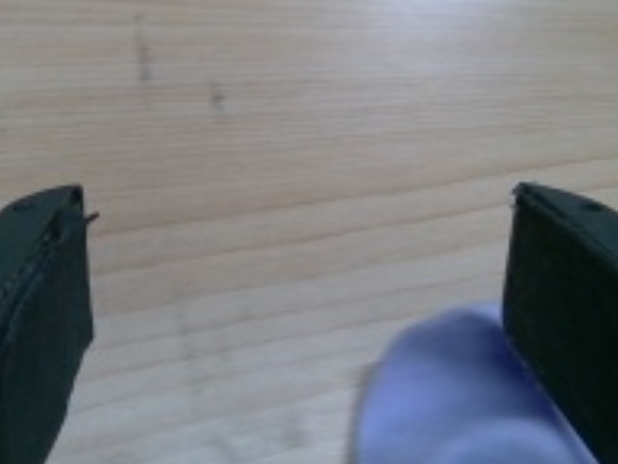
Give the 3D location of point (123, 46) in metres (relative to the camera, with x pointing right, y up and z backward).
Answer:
(-0.059, 0.059, -0.213)

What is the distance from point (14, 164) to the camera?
183 mm

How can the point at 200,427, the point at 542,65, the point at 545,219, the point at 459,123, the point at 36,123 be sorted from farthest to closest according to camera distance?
the point at 542,65, the point at 459,123, the point at 36,123, the point at 200,427, the point at 545,219

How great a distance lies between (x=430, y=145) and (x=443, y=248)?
0.036 metres

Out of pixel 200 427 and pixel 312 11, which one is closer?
pixel 200 427

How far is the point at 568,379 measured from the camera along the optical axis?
91 millimetres

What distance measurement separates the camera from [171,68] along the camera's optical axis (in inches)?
8.32

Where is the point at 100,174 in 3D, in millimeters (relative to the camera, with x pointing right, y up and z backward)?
(-58, 16, -187)

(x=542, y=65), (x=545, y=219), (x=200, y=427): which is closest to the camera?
(x=545, y=219)

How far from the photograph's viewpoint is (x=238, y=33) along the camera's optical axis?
0.225 metres

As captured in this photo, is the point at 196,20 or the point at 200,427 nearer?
the point at 200,427

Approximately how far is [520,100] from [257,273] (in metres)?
0.111

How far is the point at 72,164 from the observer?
7.34 inches

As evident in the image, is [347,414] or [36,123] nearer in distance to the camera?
[347,414]

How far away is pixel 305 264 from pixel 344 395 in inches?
1.40

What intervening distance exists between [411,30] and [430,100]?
0.105 feet

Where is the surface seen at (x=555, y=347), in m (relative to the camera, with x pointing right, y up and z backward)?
(0.031, -0.014, -0.093)

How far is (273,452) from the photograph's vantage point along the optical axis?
0.523 ft

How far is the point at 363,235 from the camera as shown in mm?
194

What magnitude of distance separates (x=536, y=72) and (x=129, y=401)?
172mm

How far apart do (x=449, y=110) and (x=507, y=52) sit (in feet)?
0.126

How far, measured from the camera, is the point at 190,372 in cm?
16.5

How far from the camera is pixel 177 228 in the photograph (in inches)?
7.22
